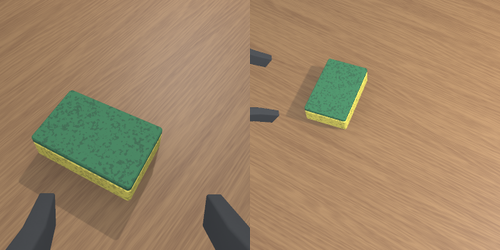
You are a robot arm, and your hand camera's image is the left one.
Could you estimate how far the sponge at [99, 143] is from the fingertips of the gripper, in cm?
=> 9.4 centimetres.
